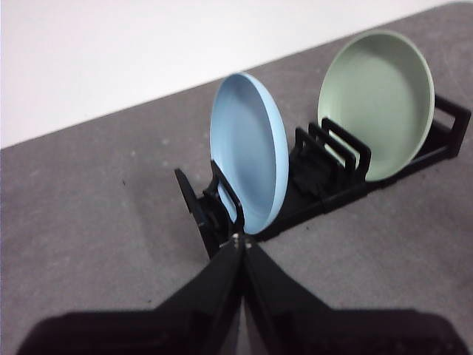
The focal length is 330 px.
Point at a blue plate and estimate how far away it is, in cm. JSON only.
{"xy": [248, 144], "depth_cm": 44.3}
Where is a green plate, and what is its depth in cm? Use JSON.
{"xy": [377, 92], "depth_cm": 48.2}
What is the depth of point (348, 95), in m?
0.516
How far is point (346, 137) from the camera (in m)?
0.463
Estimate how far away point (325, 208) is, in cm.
45.4
